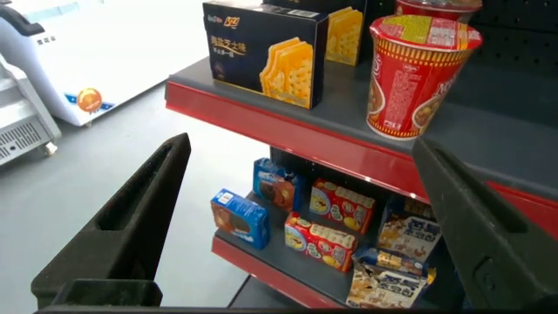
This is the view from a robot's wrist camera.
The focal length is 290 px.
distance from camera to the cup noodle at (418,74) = 9.9 in.
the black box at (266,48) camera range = 13.7 in.
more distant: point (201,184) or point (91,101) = Point (91,101).
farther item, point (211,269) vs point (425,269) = Point (211,269).
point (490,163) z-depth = 10.9 in.
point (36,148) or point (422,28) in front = Point (422,28).
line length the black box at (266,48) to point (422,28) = 6.8 in.
